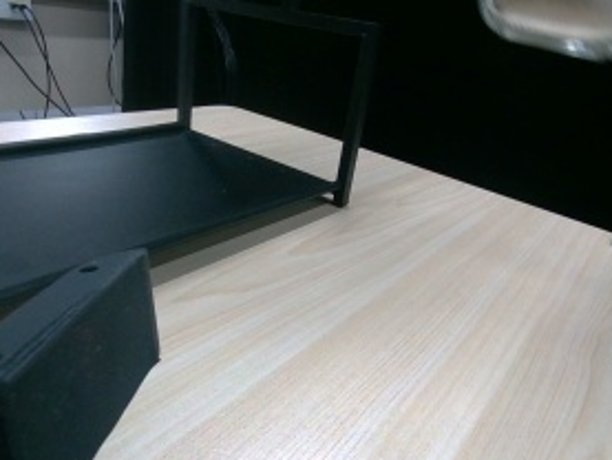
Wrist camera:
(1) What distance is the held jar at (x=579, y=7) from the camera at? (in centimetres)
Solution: 13.9 centimetres
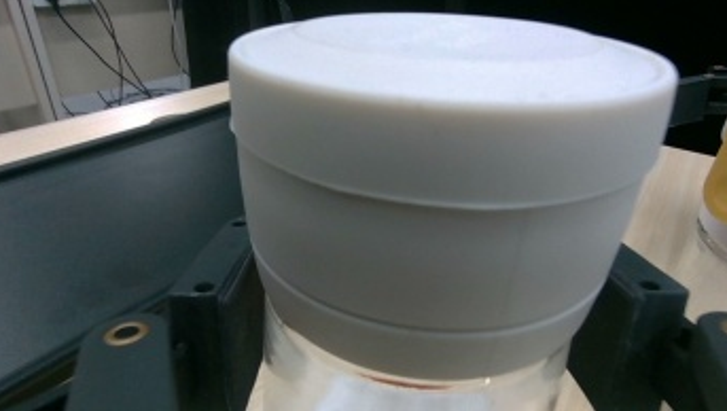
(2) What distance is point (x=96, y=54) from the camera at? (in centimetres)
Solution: 143.1 centimetres
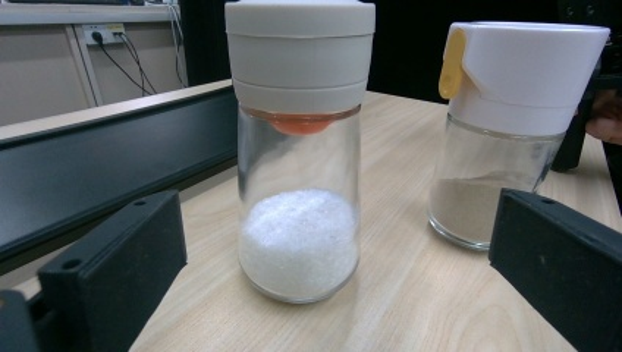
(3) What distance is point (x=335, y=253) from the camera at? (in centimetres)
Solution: 14.0 centimetres
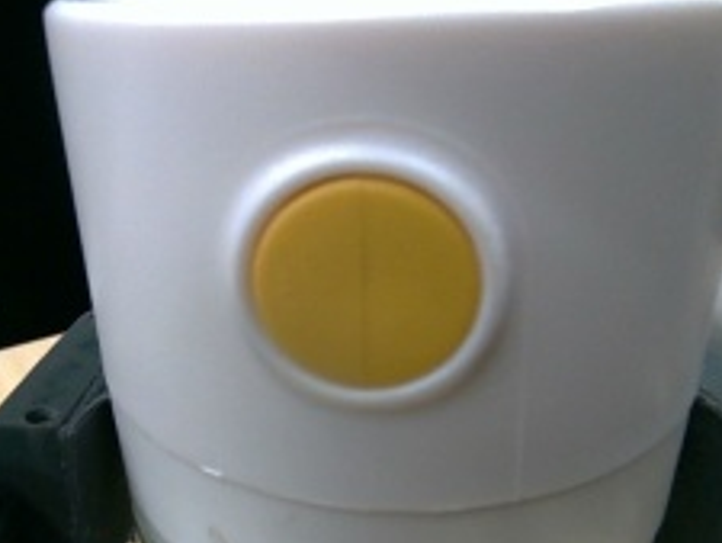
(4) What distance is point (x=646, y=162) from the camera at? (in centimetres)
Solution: 5.3 centimetres
